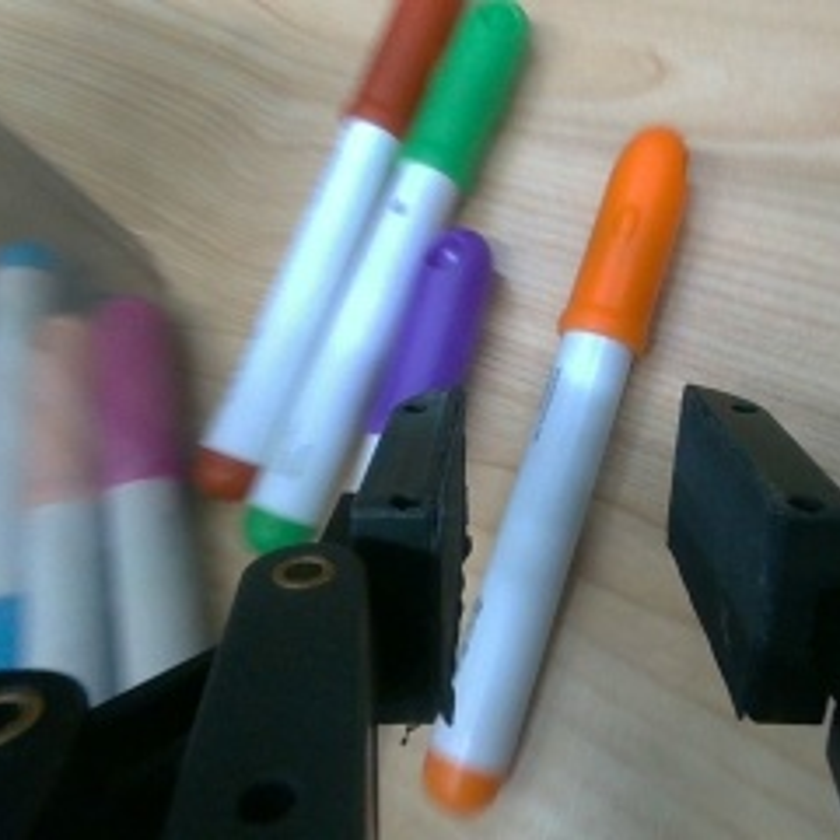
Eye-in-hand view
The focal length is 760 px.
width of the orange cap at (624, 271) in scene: 1.6 cm
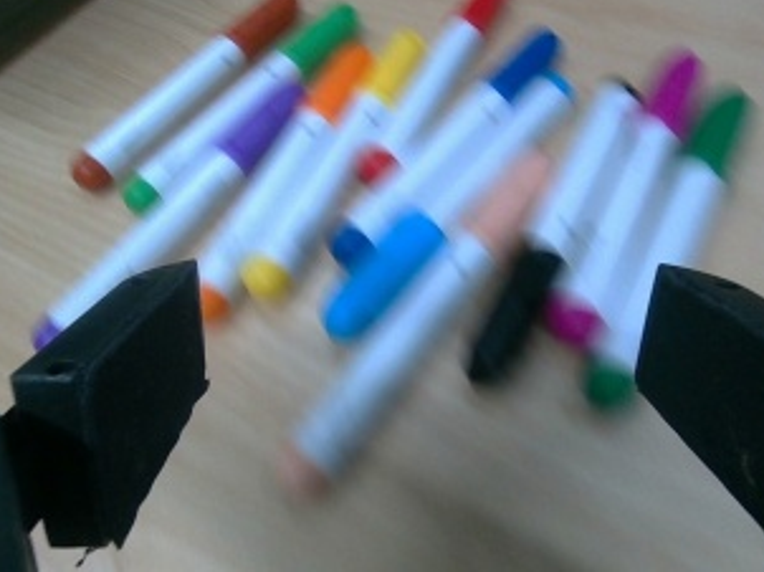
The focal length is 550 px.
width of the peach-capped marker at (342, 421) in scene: 1.6 cm
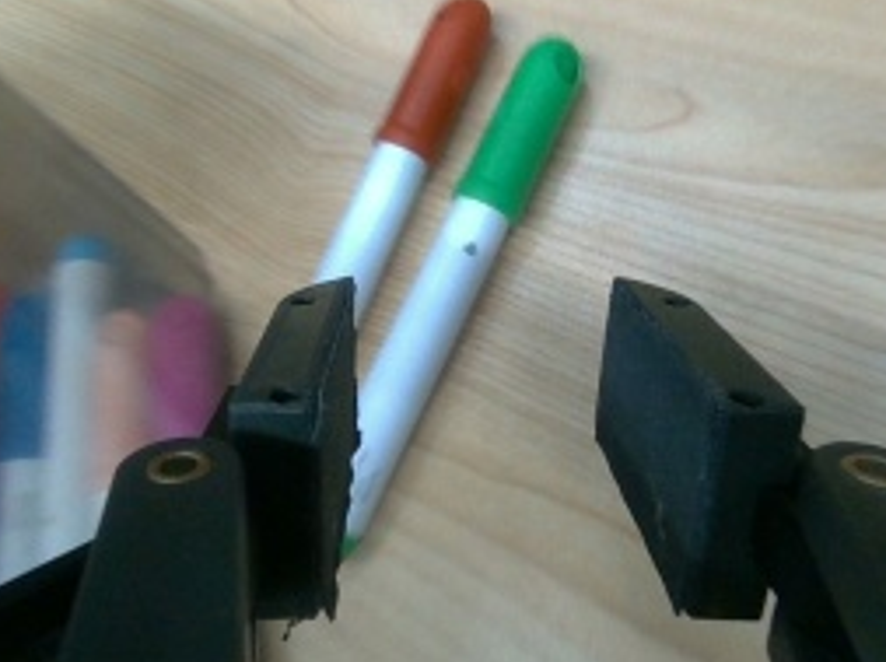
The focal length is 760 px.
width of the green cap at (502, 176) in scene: 1.5 cm
